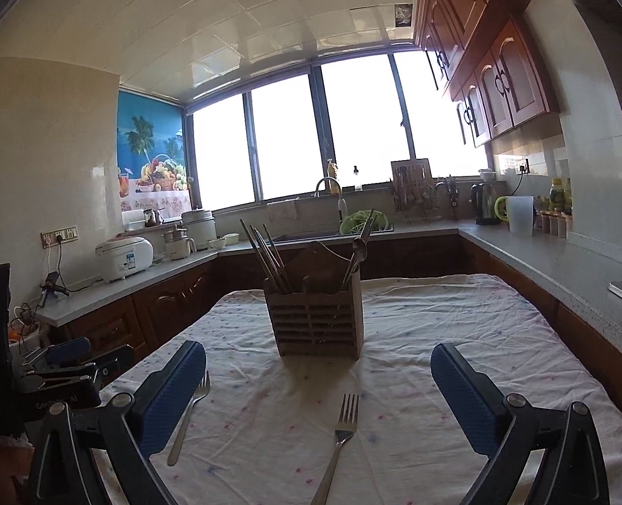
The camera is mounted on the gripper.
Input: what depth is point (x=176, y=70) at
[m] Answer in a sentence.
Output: The estimated depth of point (x=176, y=70) from the camera is 1.63 m.
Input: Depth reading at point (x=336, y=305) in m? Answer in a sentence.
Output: As far as I can tell, point (x=336, y=305) is 0.40 m from the camera.
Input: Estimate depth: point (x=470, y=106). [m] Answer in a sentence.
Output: Point (x=470, y=106) appears at a camera distance of 1.30 m.
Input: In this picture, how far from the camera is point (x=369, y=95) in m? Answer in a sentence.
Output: The distance between the lens and point (x=369, y=95) is 1.91 m.
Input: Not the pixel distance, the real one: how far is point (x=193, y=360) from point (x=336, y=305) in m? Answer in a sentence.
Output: As the crow flies, point (x=193, y=360) to point (x=336, y=305) is 0.32 m.
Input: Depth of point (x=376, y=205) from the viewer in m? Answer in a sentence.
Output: The estimated depth of point (x=376, y=205) from the camera is 1.87 m.
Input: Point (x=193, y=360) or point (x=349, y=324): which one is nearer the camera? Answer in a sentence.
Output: In this photo, of point (x=193, y=360) and point (x=349, y=324), the one closer to the camera is point (x=193, y=360).
